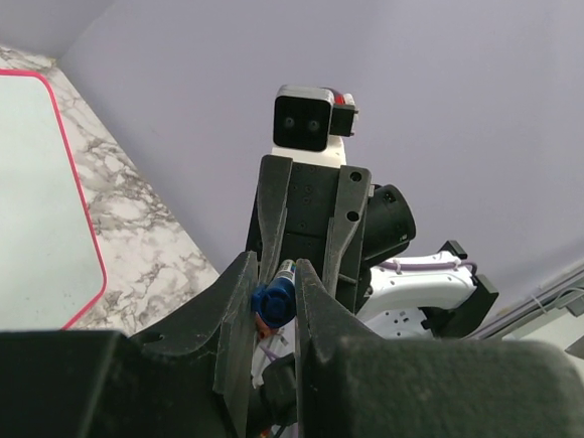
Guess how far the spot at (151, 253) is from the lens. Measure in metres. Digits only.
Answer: 0.719
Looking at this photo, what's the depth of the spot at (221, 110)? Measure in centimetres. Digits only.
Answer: 84.5
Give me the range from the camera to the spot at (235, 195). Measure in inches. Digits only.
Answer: 34.6
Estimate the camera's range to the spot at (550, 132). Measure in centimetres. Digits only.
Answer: 76.9
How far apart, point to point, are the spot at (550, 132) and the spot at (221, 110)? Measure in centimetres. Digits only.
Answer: 66.6
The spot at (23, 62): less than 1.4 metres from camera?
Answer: Yes.
